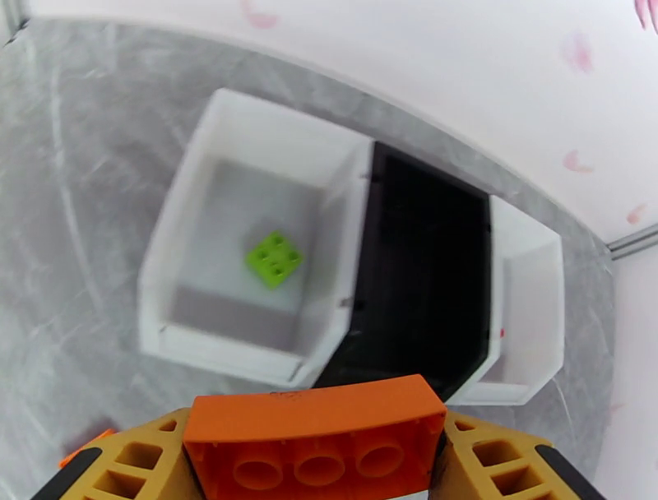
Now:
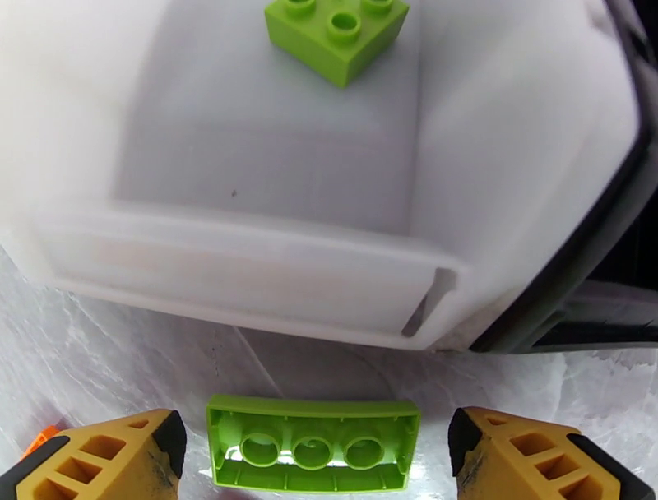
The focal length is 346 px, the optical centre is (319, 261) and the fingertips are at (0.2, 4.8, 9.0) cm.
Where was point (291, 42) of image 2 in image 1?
[255, 269]
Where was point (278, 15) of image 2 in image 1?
[252, 260]
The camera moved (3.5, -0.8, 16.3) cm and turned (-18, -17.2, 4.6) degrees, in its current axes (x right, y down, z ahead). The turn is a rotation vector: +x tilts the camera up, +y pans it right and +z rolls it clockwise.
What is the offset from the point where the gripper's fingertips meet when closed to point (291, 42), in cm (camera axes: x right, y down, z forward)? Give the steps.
Same point in image 1: (255, 269)
Lens distortion: too large to triangulate
Estimated depth ≈ 8.8 cm
Right of the camera ≈ -0.9 cm
Down from the camera ≈ -6.6 cm
From the fingertips = (right, down, depth) - fingertips = (-0.9, -6.6, 8.8) - (0.2, 4.8, 9.0) = (-1.1, -11.4, -0.2) cm
Would closing now pinch that exact spot? no
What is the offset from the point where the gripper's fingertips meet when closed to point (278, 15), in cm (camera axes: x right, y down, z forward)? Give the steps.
Same point in image 1: (252, 260)
Lens distortion: too large to triangulate
Estimated depth ≈ 7.8 cm
Right of the camera ≈ -1.2 cm
Down from the camera ≈ -7.0 cm
From the fingertips = (right, down, depth) - fingertips = (-1.2, -7.0, 7.8) - (0.2, 4.8, 9.0) = (-1.4, -11.8, -1.2) cm
Would closing now pinch that exact spot? no
